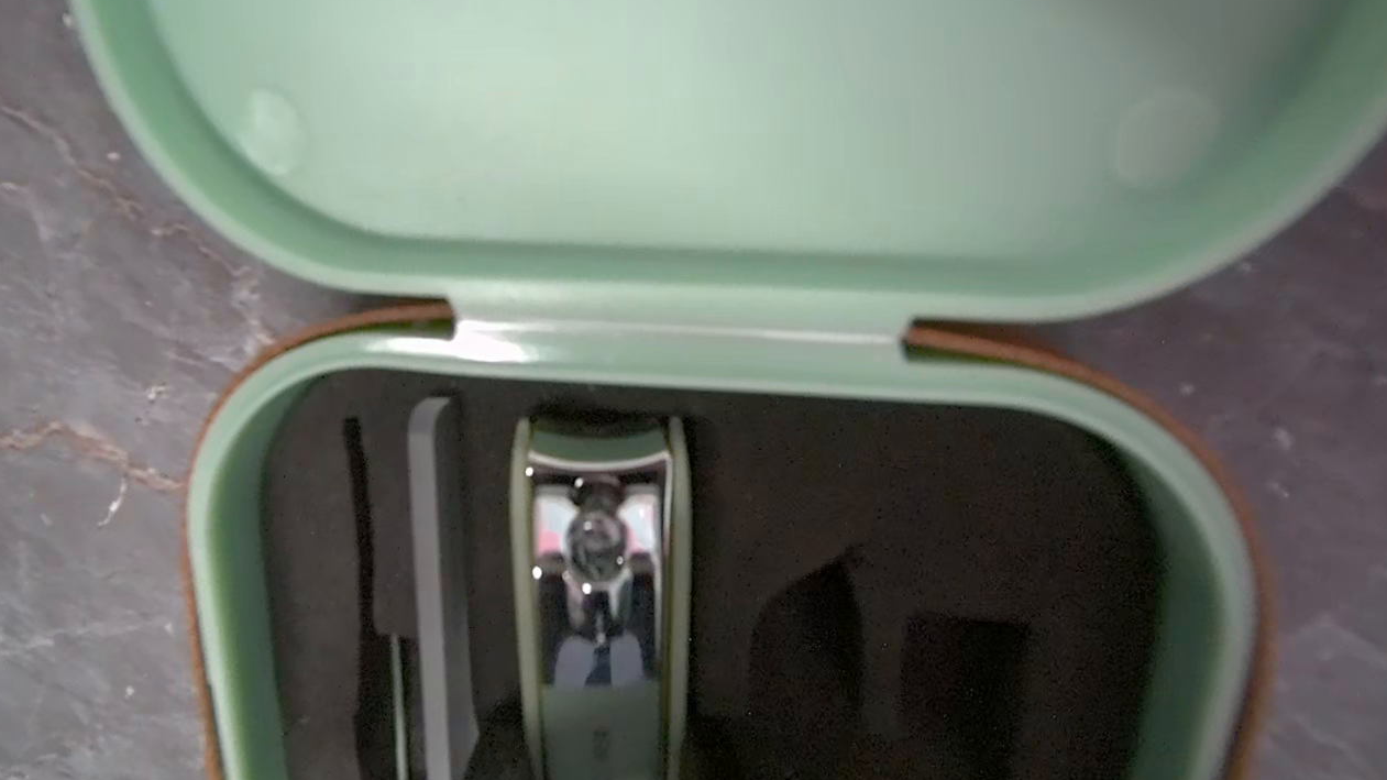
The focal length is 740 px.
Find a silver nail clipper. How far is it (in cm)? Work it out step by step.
Pixel: (594, 483)
Opposite edges: (526, 722), (682, 722)
Span in pixels = 682 - 526 = 156 px
True span: about 1.7 cm
Depth = focal length * true span / span in pixels = 740 * 1.7 / 156 = 8.1 cm
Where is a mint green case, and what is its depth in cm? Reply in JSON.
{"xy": [718, 37], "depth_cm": 6.3}
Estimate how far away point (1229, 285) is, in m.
0.076
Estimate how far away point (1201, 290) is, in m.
0.076
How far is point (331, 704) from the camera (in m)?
0.095
